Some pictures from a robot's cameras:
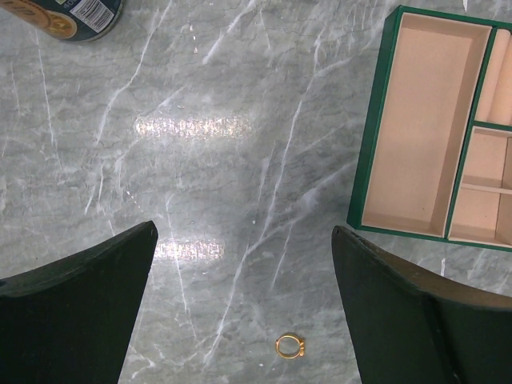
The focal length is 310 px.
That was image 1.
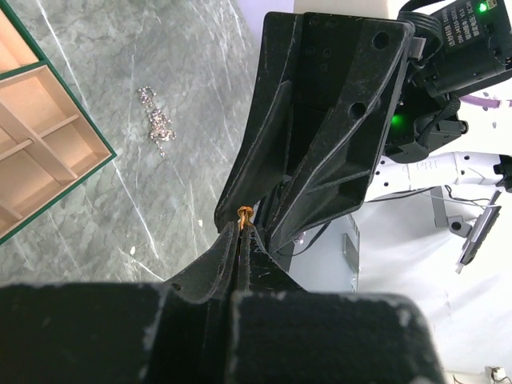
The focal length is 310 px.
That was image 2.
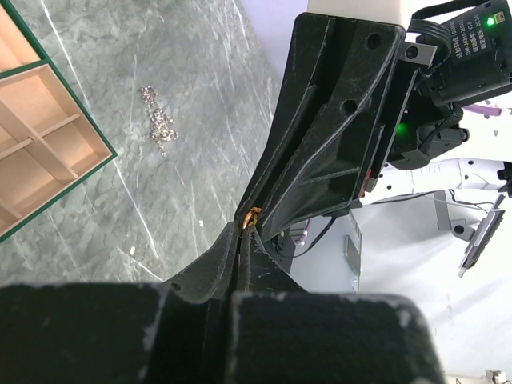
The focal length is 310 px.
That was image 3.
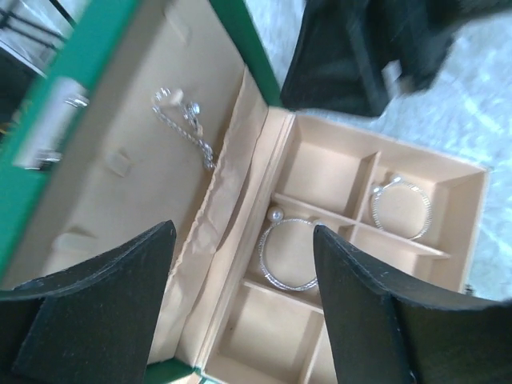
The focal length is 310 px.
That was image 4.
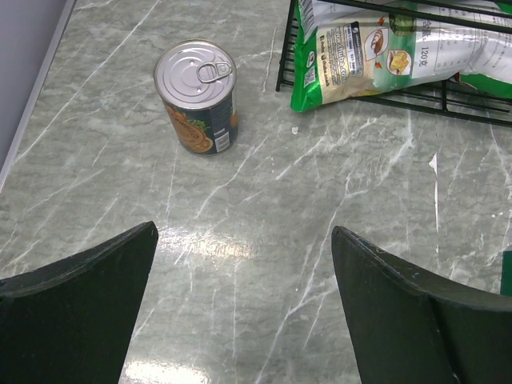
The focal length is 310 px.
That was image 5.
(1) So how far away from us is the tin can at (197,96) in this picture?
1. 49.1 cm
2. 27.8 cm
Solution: 2
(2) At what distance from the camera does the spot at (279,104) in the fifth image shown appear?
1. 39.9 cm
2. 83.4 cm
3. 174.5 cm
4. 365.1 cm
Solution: 1
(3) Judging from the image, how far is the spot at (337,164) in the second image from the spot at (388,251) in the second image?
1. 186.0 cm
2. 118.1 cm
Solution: 2
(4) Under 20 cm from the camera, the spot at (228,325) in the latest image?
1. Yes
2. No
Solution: 2
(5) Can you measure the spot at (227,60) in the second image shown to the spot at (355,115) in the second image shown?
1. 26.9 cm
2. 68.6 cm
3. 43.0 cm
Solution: 3
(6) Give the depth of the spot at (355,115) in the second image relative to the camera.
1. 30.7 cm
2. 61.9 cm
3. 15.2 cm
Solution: 3
